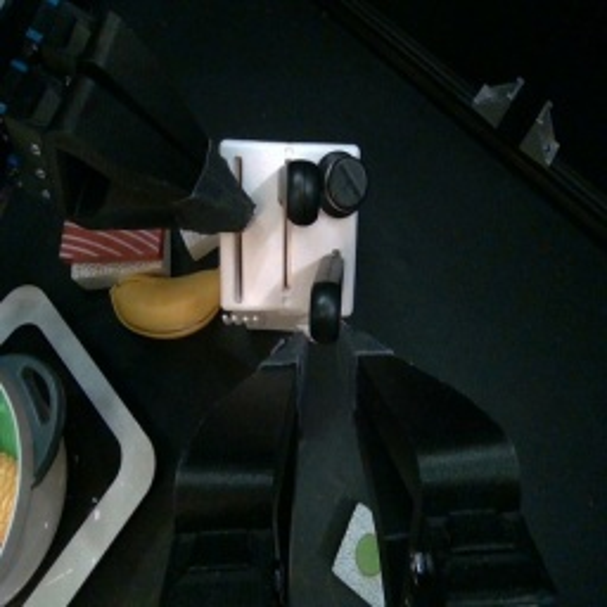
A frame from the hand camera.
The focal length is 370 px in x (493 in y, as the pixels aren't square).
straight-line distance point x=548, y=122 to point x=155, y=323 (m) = 0.328
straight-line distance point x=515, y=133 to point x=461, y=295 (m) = 0.116
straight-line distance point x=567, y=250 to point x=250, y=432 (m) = 0.330
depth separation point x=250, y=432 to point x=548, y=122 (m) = 0.217
